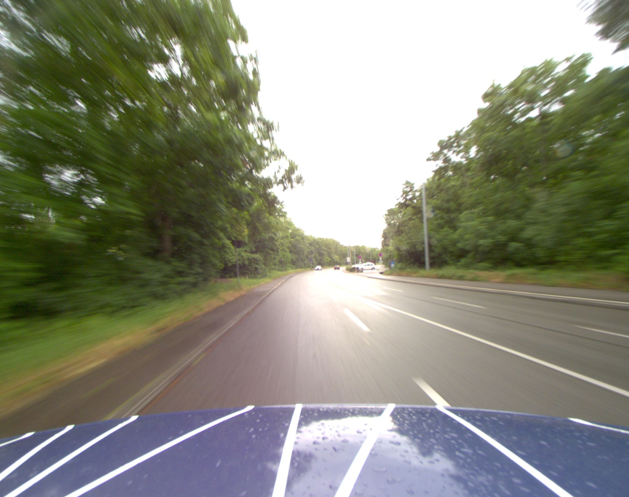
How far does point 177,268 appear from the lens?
10079mm

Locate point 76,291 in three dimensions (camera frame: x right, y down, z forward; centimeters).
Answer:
(-614, 110, 666)

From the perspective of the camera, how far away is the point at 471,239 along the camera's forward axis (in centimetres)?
2260

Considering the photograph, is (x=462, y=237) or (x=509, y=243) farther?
(x=462, y=237)

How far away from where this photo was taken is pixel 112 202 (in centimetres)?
600

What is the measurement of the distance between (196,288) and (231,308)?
3.56 metres

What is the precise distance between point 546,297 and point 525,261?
7834mm

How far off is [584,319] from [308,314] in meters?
7.68

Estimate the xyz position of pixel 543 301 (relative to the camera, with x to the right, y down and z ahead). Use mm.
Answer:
(8594, 2040, 10713)

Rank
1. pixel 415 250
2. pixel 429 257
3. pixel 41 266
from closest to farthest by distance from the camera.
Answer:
pixel 41 266, pixel 415 250, pixel 429 257

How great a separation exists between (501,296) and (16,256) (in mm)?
16439

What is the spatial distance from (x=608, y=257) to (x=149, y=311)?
59.7 ft

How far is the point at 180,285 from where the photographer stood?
10.5 meters

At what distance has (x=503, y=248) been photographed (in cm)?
1974

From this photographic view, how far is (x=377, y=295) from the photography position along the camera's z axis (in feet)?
46.4

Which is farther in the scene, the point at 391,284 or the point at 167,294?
the point at 391,284

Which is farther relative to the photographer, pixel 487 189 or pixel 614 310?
pixel 487 189

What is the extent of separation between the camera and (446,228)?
81.2ft

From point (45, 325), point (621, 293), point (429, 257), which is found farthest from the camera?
point (429, 257)

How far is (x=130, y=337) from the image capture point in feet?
16.9

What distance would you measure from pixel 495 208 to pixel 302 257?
200ft

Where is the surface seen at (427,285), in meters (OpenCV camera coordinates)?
(7.67, 2.56, 19.04)

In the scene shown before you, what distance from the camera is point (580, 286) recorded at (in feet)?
40.2
